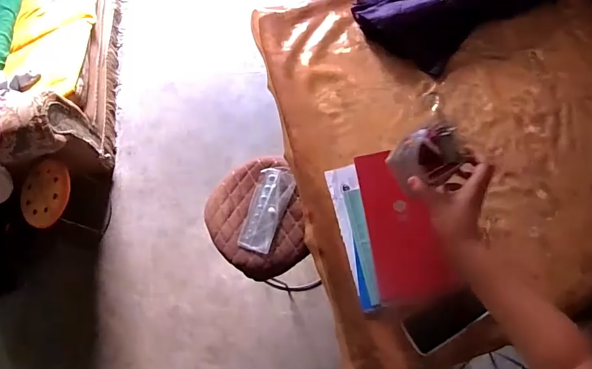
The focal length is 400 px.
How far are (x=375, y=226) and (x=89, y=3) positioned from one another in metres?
1.915

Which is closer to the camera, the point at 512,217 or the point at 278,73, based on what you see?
the point at 512,217

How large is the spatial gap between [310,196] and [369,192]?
5.95 inches

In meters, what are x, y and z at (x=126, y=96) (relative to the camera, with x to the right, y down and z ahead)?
(-0.863, -0.423, 1.878)

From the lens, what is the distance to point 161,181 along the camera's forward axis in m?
1.684

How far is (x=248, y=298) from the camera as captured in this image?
1.445 metres

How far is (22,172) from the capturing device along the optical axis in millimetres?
1349

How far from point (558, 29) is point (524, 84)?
0.846 ft

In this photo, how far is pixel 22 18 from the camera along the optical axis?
1778 mm

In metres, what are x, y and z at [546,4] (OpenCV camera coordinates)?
(0.676, -0.464, 0.848)

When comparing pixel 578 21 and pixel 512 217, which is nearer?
pixel 512 217

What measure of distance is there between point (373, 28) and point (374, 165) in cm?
33.8

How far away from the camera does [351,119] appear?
75.8 centimetres

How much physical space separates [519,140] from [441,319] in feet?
1.233

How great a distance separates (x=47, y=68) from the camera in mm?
1527

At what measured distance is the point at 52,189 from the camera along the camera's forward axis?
141.0 cm

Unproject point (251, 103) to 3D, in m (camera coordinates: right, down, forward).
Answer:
(-0.194, -0.352, 1.732)

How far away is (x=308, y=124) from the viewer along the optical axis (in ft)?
2.539

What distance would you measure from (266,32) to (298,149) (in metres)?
0.308

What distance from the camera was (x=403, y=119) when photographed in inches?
29.22
